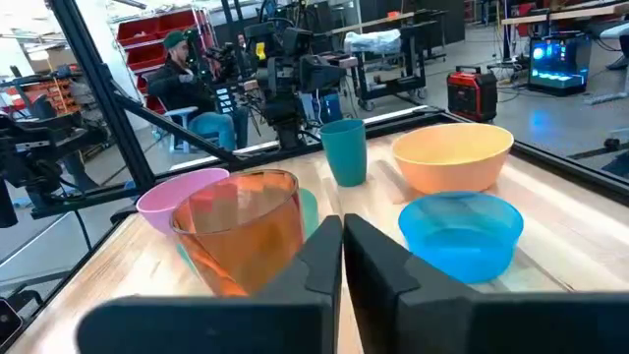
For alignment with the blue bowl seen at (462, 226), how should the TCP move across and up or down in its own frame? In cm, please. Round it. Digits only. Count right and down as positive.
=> [16, 13]
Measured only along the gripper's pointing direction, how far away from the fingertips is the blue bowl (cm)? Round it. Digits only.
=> 24
